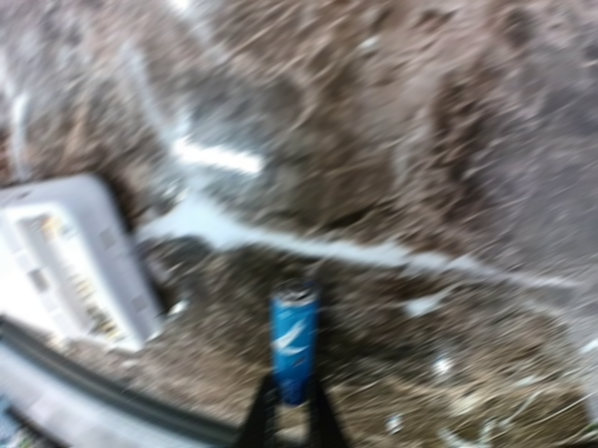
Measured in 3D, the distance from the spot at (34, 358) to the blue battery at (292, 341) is 219mm.
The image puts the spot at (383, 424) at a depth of 111mm.
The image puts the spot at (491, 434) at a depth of 110mm.
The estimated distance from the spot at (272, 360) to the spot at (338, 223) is 56mm.
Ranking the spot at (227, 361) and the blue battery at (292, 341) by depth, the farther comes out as the spot at (227, 361).
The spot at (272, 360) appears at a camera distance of 97mm.
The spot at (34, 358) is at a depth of 166mm.
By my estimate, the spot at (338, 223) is 67mm from the camera.
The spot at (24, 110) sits 65mm from the camera.
